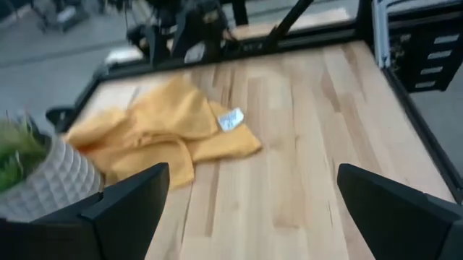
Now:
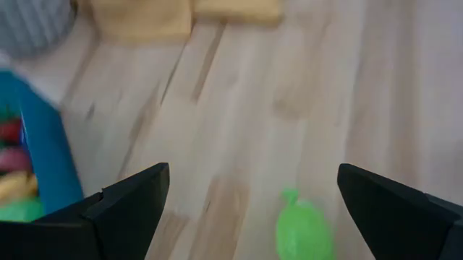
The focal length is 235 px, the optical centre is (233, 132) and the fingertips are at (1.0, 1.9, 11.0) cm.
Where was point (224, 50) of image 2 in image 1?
[223, 182]
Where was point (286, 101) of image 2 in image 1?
[285, 214]
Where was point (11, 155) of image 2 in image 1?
out of view
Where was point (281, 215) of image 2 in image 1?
out of view
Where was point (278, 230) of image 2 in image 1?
out of view
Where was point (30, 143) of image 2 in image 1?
out of view
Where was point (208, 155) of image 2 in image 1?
out of view
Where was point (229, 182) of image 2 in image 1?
out of view
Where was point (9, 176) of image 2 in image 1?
out of view
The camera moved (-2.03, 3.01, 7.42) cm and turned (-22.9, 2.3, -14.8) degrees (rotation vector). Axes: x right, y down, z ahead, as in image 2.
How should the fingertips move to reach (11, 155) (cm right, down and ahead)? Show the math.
In image 1: out of view, so can't triangulate
Estimated depth ≈ 23.7 cm
Right of the camera ≈ -22.7 cm
Down from the camera ≈ 2.4 cm
From the fingertips = (right, down, depth) - fingertips = (-22.7, 2.4, 23.7) - (1.0, 1.9, 11.0) = (-23.7, 0.5, 12.7) cm
Between the fingers? no
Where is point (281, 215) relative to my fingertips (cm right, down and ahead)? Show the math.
In image 1: out of view, so can't triangulate
Estimated depth ≈ 22.4 cm
Right of the camera = (x - centre x) * depth / focal length = (281 - 233) * 22.4 / 235 = 4.6 cm
Down from the camera = (y - centre y) * depth / focal length = (215 - 132) * 22.4 / 235 = 7.9 cm
From the fingertips = (right, down, depth) - fingertips = (4.6, 7.9, 22.4) - (1.0, 1.9, 11.0) = (3.6, 6.0, 11.4) cm
Between the fingers? no
